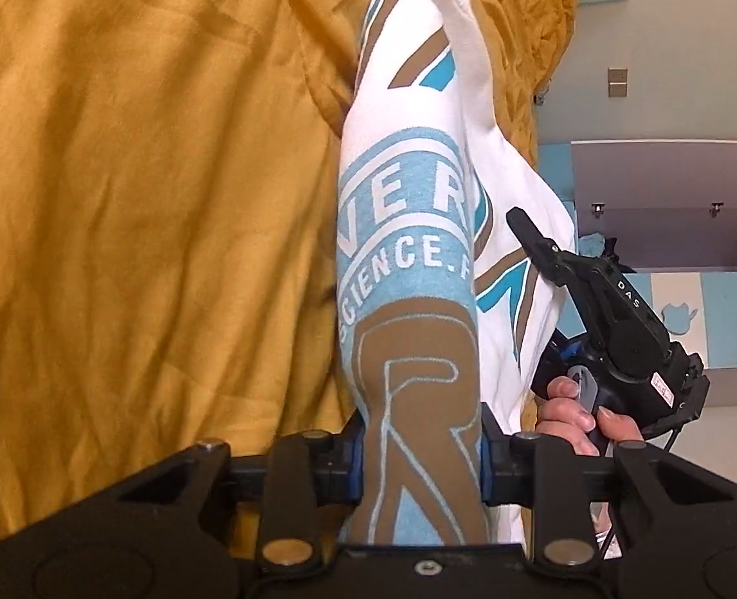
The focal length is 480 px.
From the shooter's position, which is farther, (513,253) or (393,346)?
(513,253)

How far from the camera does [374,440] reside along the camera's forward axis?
0.108 m

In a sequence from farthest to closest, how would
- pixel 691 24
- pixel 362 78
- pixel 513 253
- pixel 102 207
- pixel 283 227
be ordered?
pixel 691 24, pixel 513 253, pixel 362 78, pixel 283 227, pixel 102 207

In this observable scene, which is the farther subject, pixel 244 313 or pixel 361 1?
pixel 361 1

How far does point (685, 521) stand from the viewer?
56 millimetres

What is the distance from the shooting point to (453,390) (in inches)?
4.40

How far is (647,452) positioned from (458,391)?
0.047m

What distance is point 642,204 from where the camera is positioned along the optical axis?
1809 millimetres

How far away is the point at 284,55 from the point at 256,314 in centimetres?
8.1

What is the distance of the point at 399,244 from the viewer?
0.131m

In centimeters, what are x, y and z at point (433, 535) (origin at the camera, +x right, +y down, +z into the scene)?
(1.3, 5.0, 9.3)

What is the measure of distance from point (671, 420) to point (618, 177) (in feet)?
5.807

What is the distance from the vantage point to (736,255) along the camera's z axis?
1.872 metres

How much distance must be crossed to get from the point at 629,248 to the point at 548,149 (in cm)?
63.2

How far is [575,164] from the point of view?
5.695 ft

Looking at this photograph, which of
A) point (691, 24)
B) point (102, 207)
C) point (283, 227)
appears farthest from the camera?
point (691, 24)

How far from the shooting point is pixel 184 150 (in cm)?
10.0

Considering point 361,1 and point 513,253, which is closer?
point 361,1

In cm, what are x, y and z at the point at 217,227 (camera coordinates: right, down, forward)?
(-3.7, -1.7, 11.3)

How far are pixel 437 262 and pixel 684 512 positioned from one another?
0.089 meters

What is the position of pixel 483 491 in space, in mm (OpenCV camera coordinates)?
(25, 43, 100)

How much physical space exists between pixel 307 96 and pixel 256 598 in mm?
146

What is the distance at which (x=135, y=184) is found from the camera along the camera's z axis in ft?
0.288
